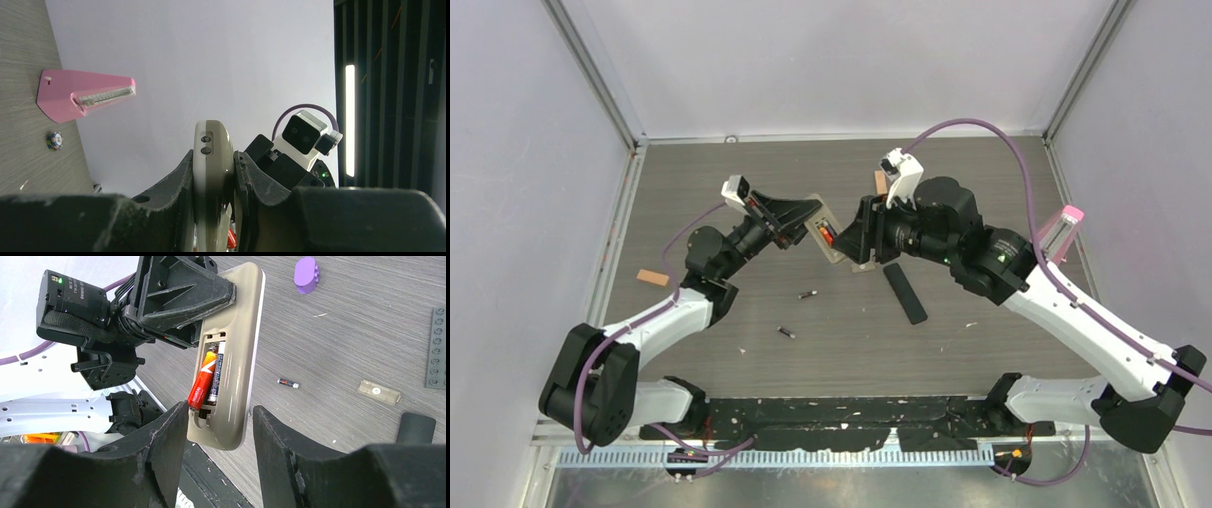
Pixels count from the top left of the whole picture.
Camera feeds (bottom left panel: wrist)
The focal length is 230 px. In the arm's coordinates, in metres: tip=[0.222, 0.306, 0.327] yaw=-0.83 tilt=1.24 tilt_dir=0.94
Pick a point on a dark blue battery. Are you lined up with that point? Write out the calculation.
Dark blue battery: at (215, 379)
Spot straight below the gripper: (219, 408)
Gap right in the image ≈ -0.002 m
Gap up in the image ≈ 0.020 m
Image right, in the arm's axes = (cos(yaw), sin(yaw)) = (cos(-0.83), sin(-0.83)) = (0.675, -0.738)
Image up, in the arm's axes = (-sin(yaw), cos(yaw)) = (0.738, 0.675)
Move = gap right * image right + gap up * image up = -0.002 * (0.675, -0.738) + 0.020 * (0.738, 0.675) = (0.013, 0.015) m
Goal = tip + move = (0.222, 0.306) + (0.013, 0.015) = (0.235, 0.321) m
Distance to move = sqrt(0.013^2 + 0.015^2) = 0.01985 m
Lined up (within 0.02 m)? 0.01985 < 0.02, so yes
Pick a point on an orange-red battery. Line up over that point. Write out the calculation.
Orange-red battery: at (201, 388)
Spot straight below the gripper: (219, 408)
Gap right in the image ≈ -0.011 m
Gap up in the image ≈ 0.014 m
Image right, in the arm's axes = (cos(yaw), sin(yaw)) = (cos(-0.83), sin(-0.83)) = (0.675, -0.738)
Image up, in the arm's axes = (-sin(yaw), cos(yaw)) = (0.738, 0.675)
Move = gap right * image right + gap up * image up = -0.011 * (0.675, -0.738) + 0.014 * (0.738, 0.675) = (0.003, 0.018) m
Goal = tip + move = (0.222, 0.306) + (0.003, 0.018) = (0.225, 0.324) m
Distance to move = sqrt(0.003^2 + 0.018^2) = 0.018 m
Lined up before the move (within 0.02 m)? 0.018 < 0.02, so yes
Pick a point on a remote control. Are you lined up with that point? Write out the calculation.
Remote control: at (232, 361)
Spot straight below the gripper: (219, 408)
Gap right in the image ≈ 0.011 m
Gap up in the image ≈ 0.030 m
Image right, in the arm's axes = (cos(yaw), sin(yaw)) = (cos(-0.83), sin(-0.83)) = (0.675, -0.738)
Image up, in the arm's axes = (-sin(yaw), cos(yaw)) = (0.738, 0.675)
Move = gap right * image right + gap up * image up = 0.011 * (0.675, -0.738) + 0.030 * (0.738, 0.675) = (0.030, 0.012) m
Goal = tip + move = (0.222, 0.306) + (0.030, 0.012) = (0.252, 0.318) m
Distance to move = sqrt(0.030^2 + 0.012^2) = 0.032 m
Lined up (within 0.02 m)? 0.032 >= 0.02, so no
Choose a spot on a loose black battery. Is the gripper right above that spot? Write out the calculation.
Loose black battery: at (288, 383)
Spot straight below the gripper: (219, 408)
Gap right in the image ≈ -0.024 m (measured in the arm's xy plane; from this camera angle, the point appears right of the landing spot)
Gap up in the image ≈ 0.100 m
Image right, in the arm's axes = (cos(yaw), sin(yaw)) = (cos(-0.83), sin(-0.83)) = (0.675, -0.738)
Image up, in the arm's axes = (-sin(yaw), cos(yaw)) = (0.738, 0.675)
Move = gap right * image right + gap up * image up = -0.024 * (0.675, -0.738) + 0.100 * (0.738, 0.675) = (0.058, 0.085) m
Goal = tip + move = (0.222, 0.306) + (0.058, 0.085) = (0.280, 0.391) m
Distance to move = sqrt(0.058^2 + 0.085^2) = 0.103 m
Lined up (within 0.02 m)? 0.103 >= 0.02, so no
